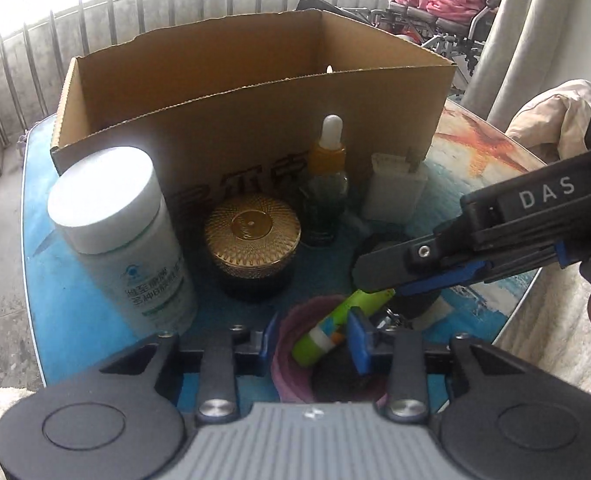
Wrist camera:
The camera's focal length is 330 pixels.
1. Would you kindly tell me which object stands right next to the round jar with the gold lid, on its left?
The white bottle with the white lid stands to the left of the gold-lidded jar.
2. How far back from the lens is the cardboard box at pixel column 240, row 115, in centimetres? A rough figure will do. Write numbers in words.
Seventeen centimetres
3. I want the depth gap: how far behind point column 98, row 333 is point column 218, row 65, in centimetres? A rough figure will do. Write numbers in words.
Fifteen centimetres
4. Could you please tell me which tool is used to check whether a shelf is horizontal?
A spirit level.
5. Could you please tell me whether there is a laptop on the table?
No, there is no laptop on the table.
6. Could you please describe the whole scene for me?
A dark gripper reaches over a small table with a mostly blue surface. On the table are an open box, several containers and a round pinkish-purple container holding a bright green item. Another dark tool marked with the letters DAS reaches in from the right.
